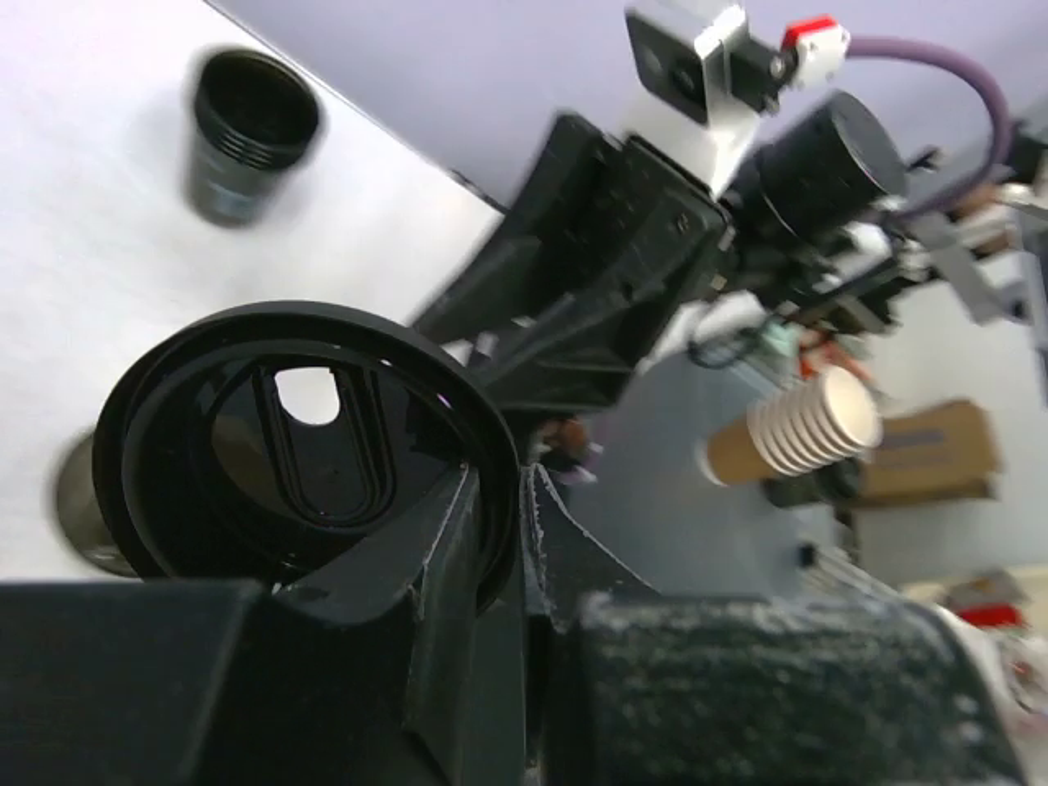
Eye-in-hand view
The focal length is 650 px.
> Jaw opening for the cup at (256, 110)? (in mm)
approximately 78 millimetres
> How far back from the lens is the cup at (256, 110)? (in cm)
approximately 46.6 centimetres
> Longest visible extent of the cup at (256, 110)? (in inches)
approximately 4.9 inches
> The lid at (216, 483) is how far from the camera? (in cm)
approximately 15.5 centimetres
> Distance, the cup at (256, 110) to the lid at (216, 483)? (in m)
approximately 0.406 metres
